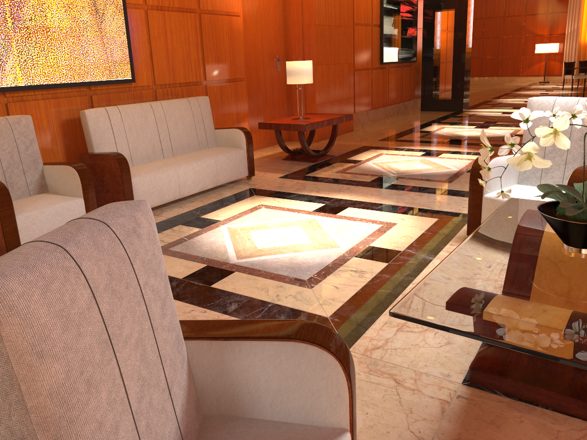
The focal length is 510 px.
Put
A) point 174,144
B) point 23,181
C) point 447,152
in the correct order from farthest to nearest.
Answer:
point 447,152 → point 174,144 → point 23,181

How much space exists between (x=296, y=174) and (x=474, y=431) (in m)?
4.31

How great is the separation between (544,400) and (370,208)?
267 cm

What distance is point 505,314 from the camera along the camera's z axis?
1.57m

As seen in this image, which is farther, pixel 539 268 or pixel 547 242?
pixel 547 242

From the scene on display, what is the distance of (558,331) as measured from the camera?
1.46 m

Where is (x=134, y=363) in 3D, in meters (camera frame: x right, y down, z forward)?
(-0.33, 0.34, 1.05)

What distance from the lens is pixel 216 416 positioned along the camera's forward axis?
1363 mm

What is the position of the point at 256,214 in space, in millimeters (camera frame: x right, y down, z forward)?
(-321, 129, 4408)

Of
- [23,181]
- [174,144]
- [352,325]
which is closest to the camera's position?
[352,325]

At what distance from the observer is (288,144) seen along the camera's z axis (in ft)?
26.4

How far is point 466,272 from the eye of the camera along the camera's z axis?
1875 mm

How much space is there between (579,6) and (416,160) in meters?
17.4

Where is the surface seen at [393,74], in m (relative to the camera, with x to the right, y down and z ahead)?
(2.13, -2.68, 10.83)

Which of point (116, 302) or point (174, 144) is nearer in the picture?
point (116, 302)

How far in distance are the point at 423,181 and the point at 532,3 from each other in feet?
61.4

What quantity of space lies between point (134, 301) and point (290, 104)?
734 cm

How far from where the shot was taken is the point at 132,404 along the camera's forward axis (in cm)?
102

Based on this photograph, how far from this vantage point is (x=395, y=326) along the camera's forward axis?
2.48 metres

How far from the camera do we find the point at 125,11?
16.1 feet

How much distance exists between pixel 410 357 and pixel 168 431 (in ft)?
4.43

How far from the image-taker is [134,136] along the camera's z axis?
4802 mm

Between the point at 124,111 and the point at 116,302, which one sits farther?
the point at 124,111
